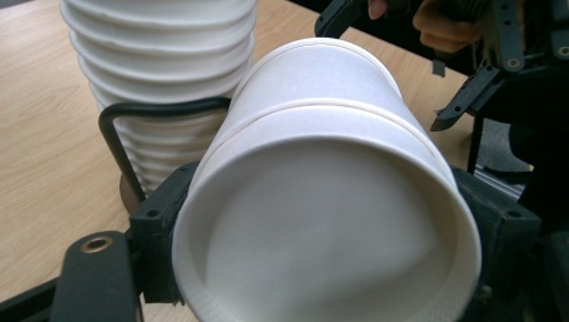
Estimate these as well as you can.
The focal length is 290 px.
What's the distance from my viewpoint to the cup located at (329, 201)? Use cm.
Around 6.5 centimetres.
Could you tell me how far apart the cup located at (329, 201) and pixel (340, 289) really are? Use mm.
That's roughly 26 millimetres.
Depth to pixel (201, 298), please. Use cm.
7.6 centimetres, roughly.
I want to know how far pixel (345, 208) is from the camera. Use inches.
The camera is 2.6 inches from pixel (345, 208).
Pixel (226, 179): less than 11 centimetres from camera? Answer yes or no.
yes
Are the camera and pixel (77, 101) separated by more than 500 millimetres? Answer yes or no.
no
